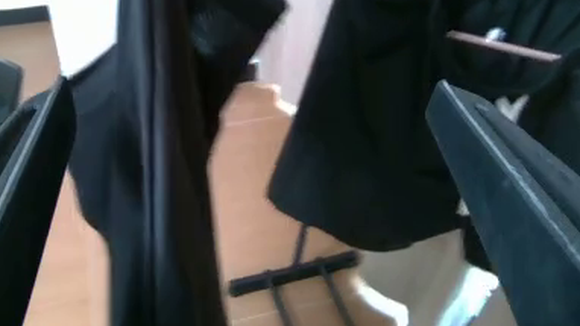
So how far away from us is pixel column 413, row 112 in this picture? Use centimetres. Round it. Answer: 63
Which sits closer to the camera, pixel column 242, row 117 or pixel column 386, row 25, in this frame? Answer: pixel column 386, row 25
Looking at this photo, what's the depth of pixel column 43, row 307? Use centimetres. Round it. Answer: 124
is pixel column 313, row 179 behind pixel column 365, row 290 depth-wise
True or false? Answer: False
